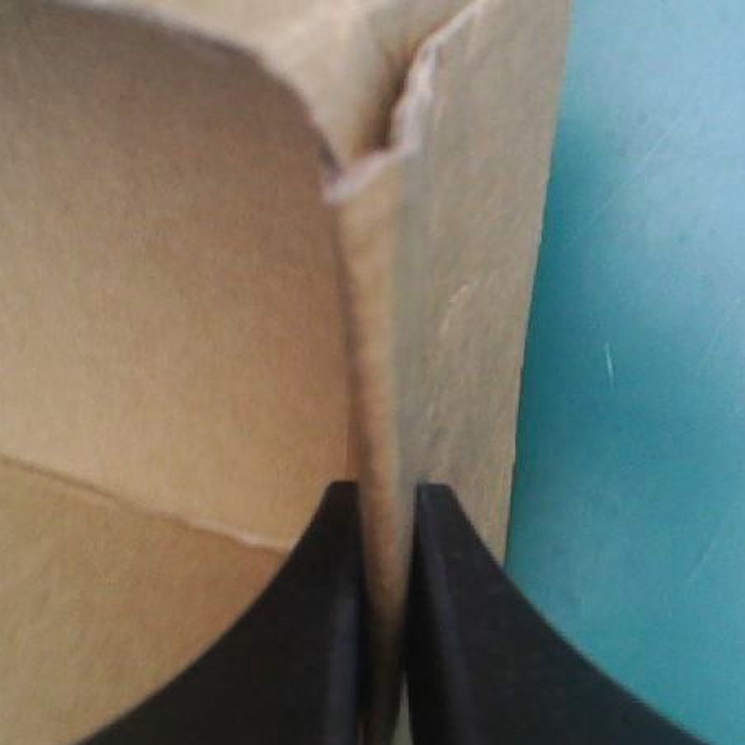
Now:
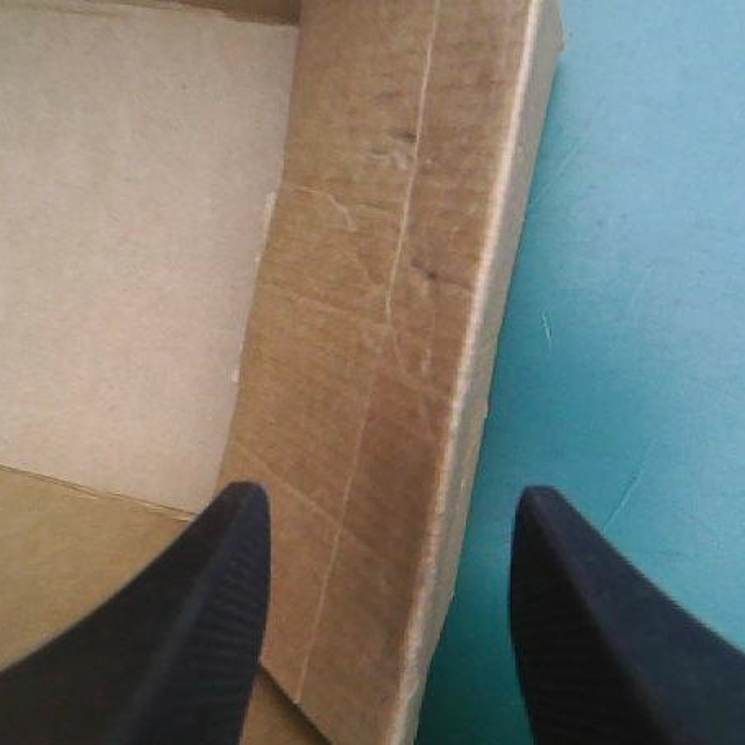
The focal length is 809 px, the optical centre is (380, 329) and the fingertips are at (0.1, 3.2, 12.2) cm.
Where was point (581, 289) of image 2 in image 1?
[653, 317]
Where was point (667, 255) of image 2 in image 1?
out of view
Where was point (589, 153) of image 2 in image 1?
[675, 149]
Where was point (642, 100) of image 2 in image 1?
out of view
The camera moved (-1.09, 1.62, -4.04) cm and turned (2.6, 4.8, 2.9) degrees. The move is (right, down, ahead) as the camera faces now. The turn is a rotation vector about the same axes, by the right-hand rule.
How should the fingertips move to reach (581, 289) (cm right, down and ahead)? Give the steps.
In image 1: (653, 317)
Lens distortion: small
Corrected for the turn = (653, 317) rotated by (-2.6, -4.8, -2.9) degrees = (579, 342)
Parallax in y = 342 - 289 = 53 px
Pixels from centre = 342 - 329 = 13 px
Depth = (focal length · move down - pixels from centre · move ahead) / parallax = (809 · 1.62 - 13 · (-4.04)) / 53 = (1310.58 - (-52.52)) / 53 = 1363.1 / 53 = 25.7 cm
Right of the camera = (x - centre x) · depth / focal length = (581 - 380) · 25.7 / 809 = 6.4 cm
Down from the camera = (y - centre y) · depth / focal length = (289 - 329) · 25.7 / 809 = -1.3 cm
From the fingertips = (right, down, depth) - fingertips = (6.4, -1.3, 25.7) - (0.1, 3.2, 12.2) = (6.3, -4.5, 13.5) cm
Is that point where the fingertips would close? no
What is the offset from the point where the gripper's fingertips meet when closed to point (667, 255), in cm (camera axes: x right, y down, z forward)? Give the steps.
In image 1: out of view, so can't triangulate
Depth ≈ 25.1 cm
Right of the camera = (x - centre x) · depth / focal length = (667 - 380) · 25.1 / 809 = 8.9 cm
Down from the camera = (y - centre y) · depth / focal length = (255 - 329) · 25.1 / 809 = -2.3 cm
From the fingertips = (right, down, depth) - fingertips = (8.9, -2.3, 25.1) - (0.1, 3.2, 12.2) = (8.8, -5.5, 12.9) cm
Is that point where the fingertips would close? no
